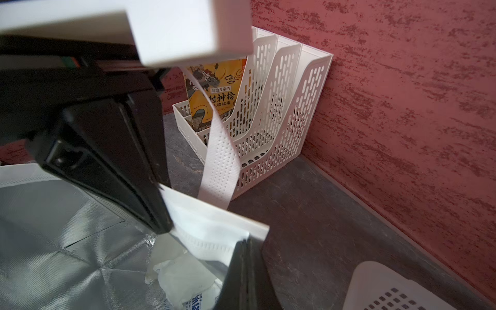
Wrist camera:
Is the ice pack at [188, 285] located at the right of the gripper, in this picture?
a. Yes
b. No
b
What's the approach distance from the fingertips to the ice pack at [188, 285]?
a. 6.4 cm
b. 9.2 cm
b
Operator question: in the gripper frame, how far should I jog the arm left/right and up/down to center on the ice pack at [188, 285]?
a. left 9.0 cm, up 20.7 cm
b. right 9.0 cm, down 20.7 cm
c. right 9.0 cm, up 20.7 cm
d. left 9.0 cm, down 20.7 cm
d
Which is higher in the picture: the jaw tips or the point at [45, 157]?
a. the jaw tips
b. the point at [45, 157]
b
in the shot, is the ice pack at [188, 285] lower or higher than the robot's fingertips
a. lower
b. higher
a
